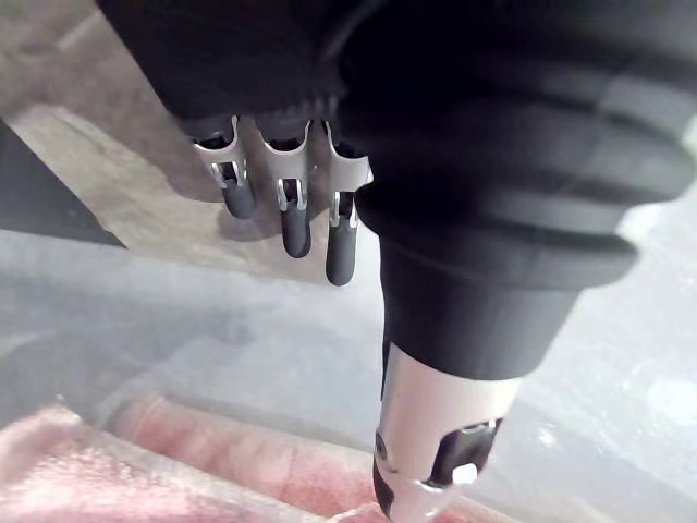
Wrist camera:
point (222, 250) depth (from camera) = 19.3 cm
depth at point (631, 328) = 17.4 cm
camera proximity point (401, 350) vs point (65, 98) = point (401, 350)
